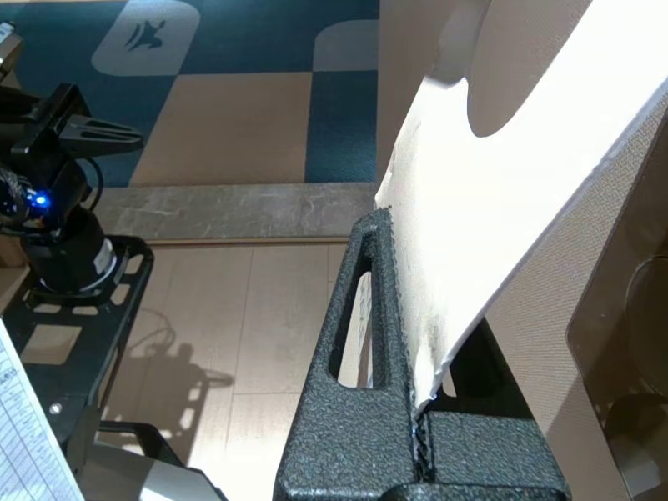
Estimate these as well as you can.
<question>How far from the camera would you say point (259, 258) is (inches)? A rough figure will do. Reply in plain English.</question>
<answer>Looks like 55 in.</answer>
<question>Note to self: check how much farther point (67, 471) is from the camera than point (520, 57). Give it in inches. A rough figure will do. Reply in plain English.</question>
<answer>Point (67, 471) is farther by 8 in.</answer>
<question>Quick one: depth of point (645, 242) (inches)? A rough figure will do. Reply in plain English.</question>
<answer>It's 6 in away.</answer>
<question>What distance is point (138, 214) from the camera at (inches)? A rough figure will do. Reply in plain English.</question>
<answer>The camera is 61 in from point (138, 214).</answer>
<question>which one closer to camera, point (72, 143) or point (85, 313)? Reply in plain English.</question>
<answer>Point (72, 143) is closest.</answer>
